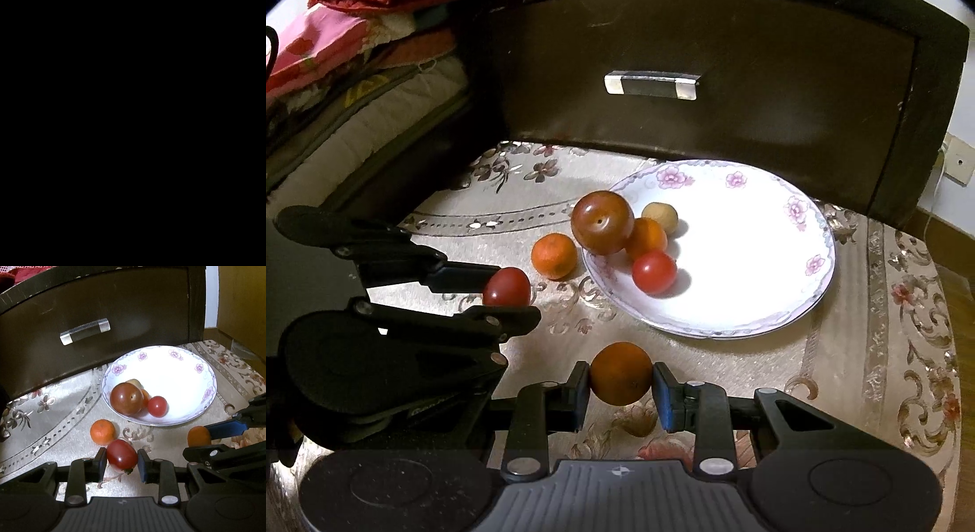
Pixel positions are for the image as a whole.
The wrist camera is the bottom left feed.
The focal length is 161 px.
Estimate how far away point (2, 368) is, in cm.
25.5
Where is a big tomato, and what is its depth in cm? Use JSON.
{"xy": [126, 399], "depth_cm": 18.2}
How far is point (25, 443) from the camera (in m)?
0.242
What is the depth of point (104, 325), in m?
0.248
